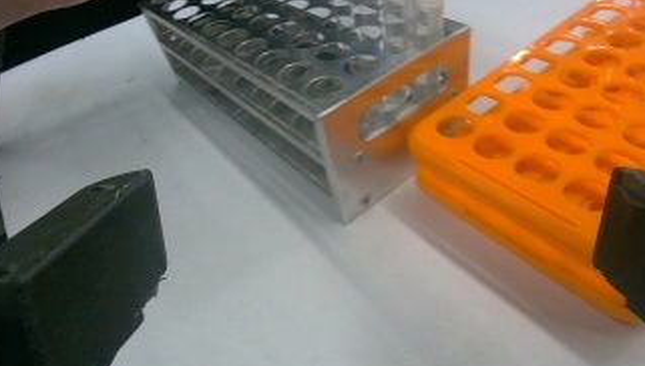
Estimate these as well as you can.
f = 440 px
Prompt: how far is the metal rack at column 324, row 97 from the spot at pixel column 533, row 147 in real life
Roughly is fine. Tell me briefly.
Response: About 10 cm, straight-line.

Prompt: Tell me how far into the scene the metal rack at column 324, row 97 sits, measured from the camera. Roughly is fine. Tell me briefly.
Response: 20 cm, roughly.

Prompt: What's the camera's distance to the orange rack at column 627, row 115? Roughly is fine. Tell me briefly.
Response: 19 cm, roughly.

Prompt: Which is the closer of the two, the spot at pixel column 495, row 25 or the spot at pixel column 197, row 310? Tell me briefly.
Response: It looks like the spot at pixel column 197, row 310 is nearer.

